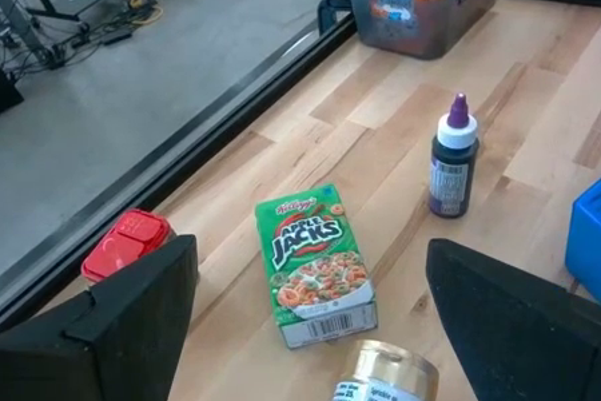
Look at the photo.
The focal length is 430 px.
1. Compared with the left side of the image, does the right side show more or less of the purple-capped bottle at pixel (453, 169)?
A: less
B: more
B: more
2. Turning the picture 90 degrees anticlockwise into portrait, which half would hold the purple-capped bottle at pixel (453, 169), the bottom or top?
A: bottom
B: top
B: top
